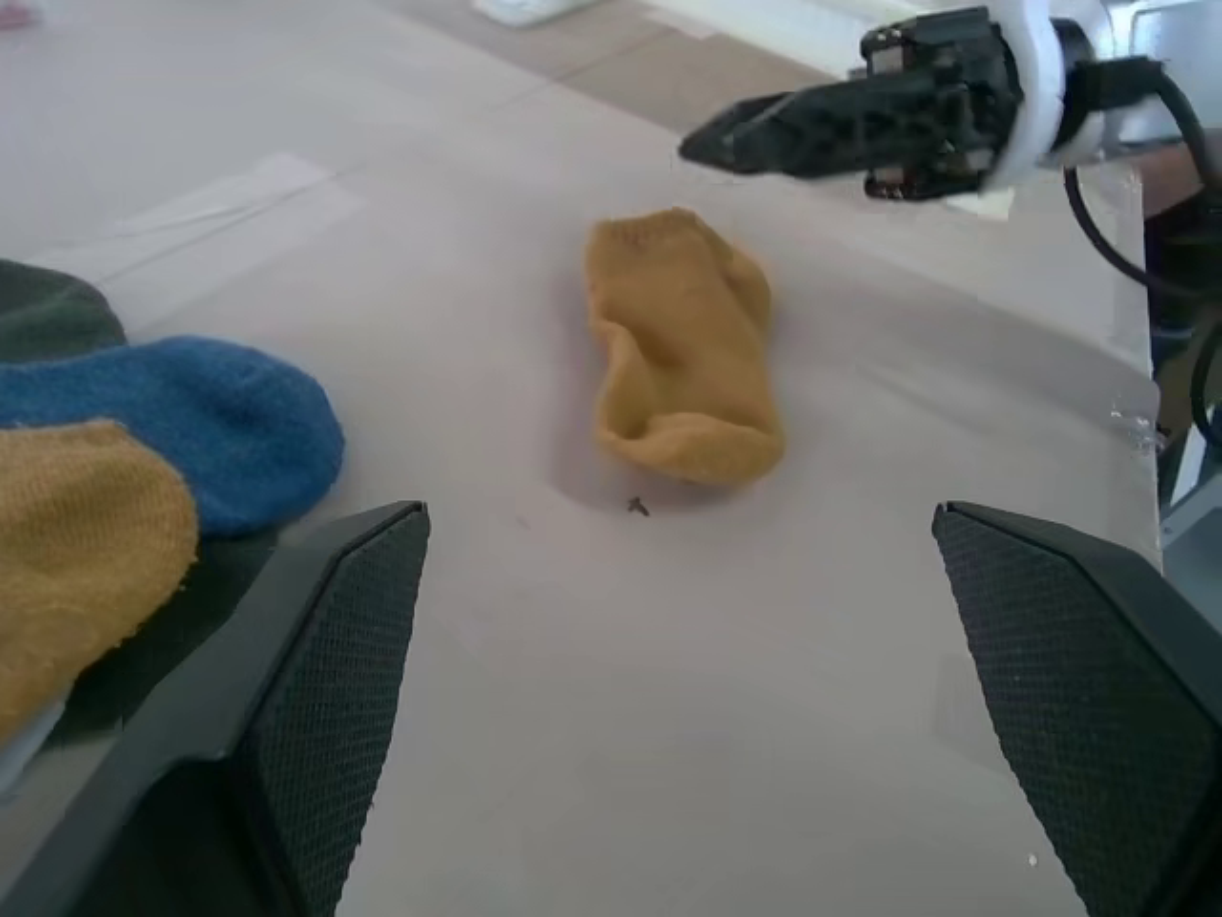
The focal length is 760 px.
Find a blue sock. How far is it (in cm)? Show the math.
Location: (243, 425)
Edge pixels: (75, 359), (325, 490)
Apparent span = √((325 − 75)² + (490 − 359)²) = 282 px
Actual span ≈ 7.3 cm
Depth = focal length × actual span / apparent span = 760 × 7.3 / 282 = 19.7 cm
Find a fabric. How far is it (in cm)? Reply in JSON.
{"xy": [52, 316], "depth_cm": 22.6}
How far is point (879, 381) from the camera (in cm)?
31.6
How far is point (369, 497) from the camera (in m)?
0.221
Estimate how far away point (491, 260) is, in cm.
31.8
